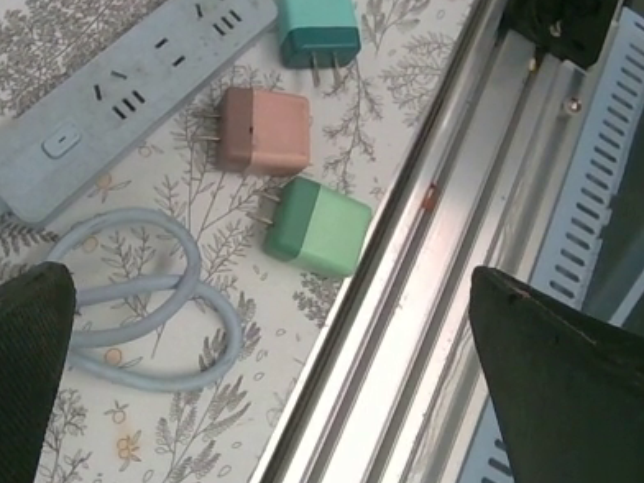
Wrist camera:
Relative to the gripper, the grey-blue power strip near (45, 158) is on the left.
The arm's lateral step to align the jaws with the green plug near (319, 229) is 2.6cm to the right.
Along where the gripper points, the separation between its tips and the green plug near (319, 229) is 11.6cm.
